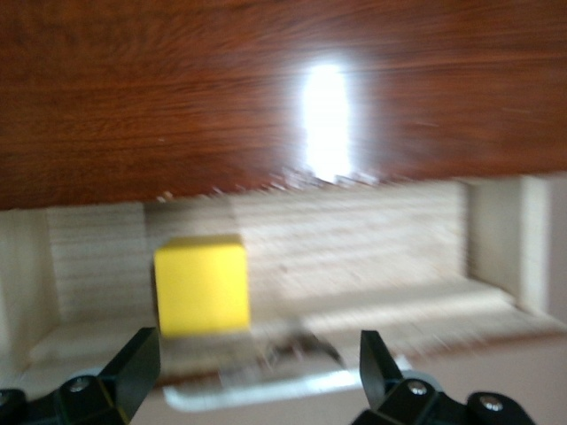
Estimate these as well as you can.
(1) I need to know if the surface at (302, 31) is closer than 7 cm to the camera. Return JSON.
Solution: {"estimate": false}
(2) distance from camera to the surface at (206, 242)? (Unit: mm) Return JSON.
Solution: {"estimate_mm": 232}
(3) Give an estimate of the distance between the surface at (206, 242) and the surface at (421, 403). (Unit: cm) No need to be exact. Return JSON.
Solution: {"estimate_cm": 17}
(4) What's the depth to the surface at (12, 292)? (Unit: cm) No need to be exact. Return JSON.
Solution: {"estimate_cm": 20}
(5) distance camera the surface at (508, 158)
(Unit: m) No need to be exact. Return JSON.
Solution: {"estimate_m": 0.17}
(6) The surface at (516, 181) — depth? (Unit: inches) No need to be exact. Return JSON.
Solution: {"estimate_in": 9}
